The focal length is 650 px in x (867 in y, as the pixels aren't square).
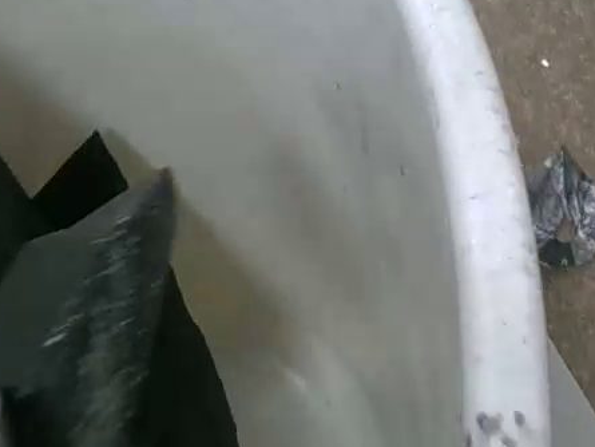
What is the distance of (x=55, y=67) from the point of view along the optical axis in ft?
0.744

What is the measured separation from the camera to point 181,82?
0.217 meters

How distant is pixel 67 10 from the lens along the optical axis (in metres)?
0.212

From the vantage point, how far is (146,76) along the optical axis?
222 millimetres

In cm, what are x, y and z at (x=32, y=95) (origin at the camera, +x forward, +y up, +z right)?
(23.2, 3.4, -9.2)

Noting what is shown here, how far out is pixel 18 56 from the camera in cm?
22.3

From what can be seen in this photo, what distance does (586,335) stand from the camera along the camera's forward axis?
1.129 ft

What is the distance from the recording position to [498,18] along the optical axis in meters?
0.425

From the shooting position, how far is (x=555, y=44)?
1.341 feet

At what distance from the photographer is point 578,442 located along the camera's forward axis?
32.6 cm

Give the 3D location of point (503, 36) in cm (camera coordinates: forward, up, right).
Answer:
(41.9, 9.4, 13.8)
